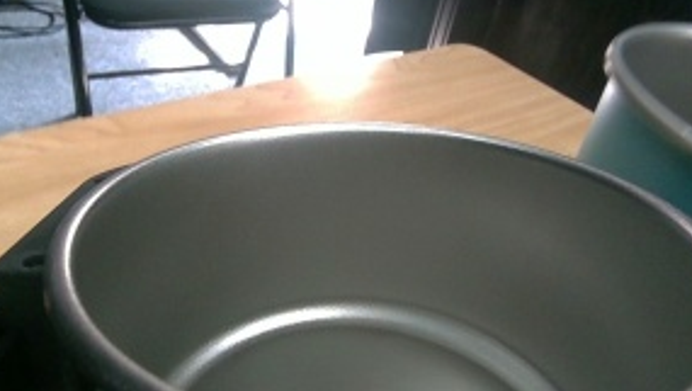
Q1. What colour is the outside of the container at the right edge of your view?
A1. It is teal on the outside.

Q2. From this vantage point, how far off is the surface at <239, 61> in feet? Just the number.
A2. 5.2

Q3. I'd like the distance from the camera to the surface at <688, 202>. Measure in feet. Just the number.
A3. 0.3

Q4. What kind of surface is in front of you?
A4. A light wooden table

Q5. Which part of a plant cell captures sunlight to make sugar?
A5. The chloroplast

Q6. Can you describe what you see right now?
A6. I see the inside of a large, empty grey metallic container close up, with a wooden table, part of a teal container and a folding chair beyond it.

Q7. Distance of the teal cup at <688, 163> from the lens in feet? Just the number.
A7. 0.3

